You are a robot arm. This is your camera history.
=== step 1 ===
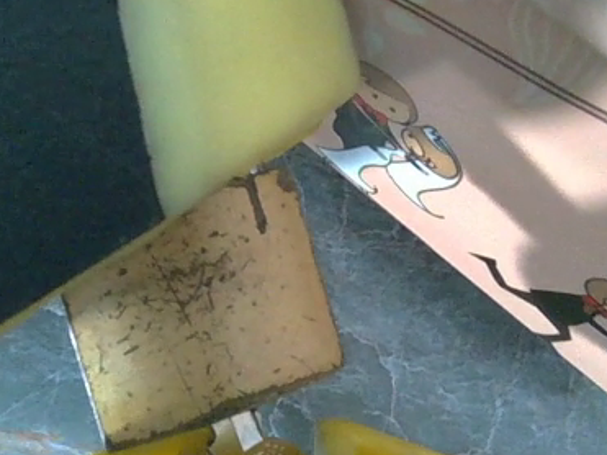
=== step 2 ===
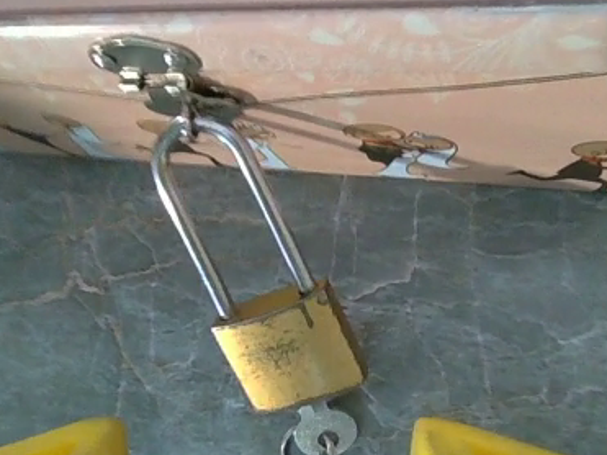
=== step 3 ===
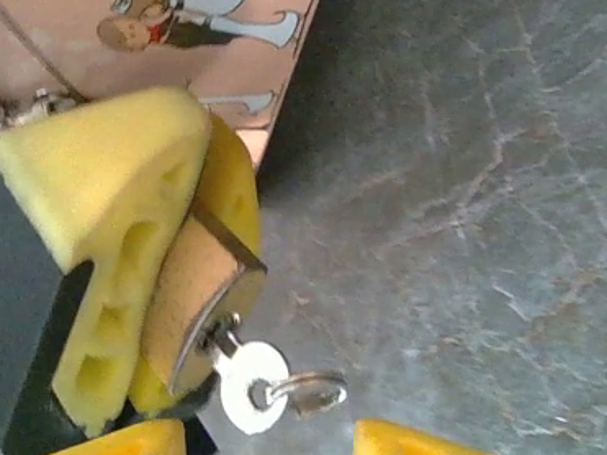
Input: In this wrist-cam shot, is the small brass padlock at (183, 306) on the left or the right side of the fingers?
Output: left
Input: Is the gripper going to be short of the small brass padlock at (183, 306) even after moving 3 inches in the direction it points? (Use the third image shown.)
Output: nope
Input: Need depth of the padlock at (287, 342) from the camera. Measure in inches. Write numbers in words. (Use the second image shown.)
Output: six inches
